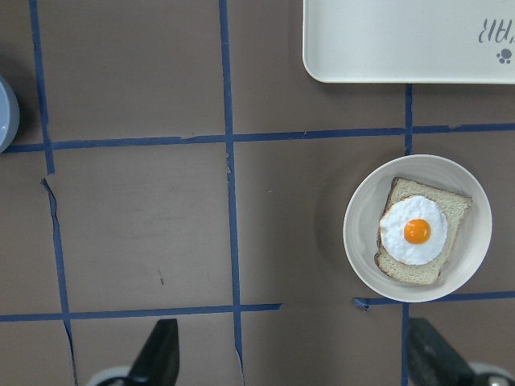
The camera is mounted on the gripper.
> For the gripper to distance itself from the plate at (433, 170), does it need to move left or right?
left
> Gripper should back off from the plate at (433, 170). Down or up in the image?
down
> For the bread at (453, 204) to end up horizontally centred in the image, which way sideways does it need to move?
left
